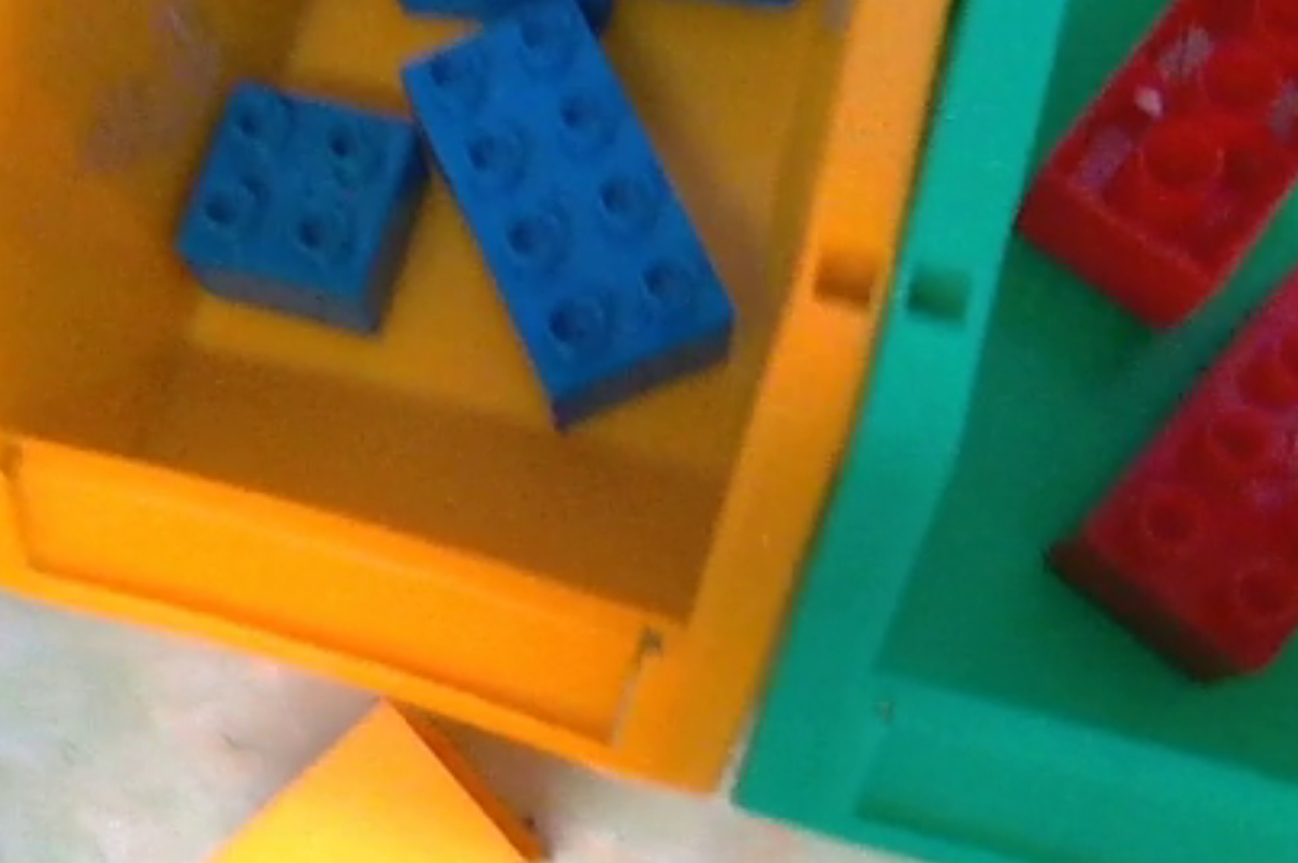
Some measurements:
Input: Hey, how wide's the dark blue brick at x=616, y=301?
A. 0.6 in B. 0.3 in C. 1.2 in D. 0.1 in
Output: C
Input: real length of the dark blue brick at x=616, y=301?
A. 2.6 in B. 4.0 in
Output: A
